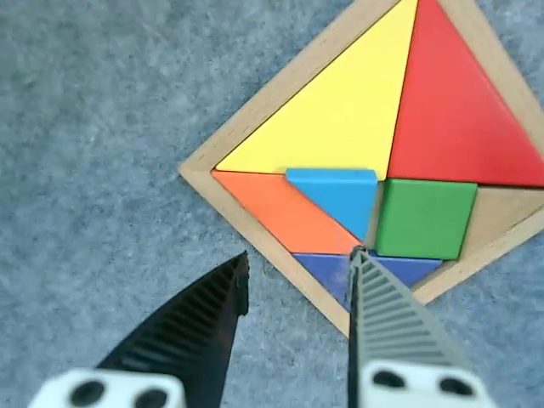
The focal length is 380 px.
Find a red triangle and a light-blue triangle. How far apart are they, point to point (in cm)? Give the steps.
Red triangle: pixel (457, 133), depth ≈ 14.8 cm
Light-blue triangle: pixel (344, 193), depth ≈ 15.4 cm
Offset across the image ≈ 4.8 cm
Depth offset = 15.4 − 14.8 = 0.6 cm
Total distance = √(offset across the image² + depth offset²) = √(4.8² + 0.6²) = 4.8 cm
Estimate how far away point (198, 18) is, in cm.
14.4
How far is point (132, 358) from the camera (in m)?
0.082
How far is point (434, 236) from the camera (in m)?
0.164
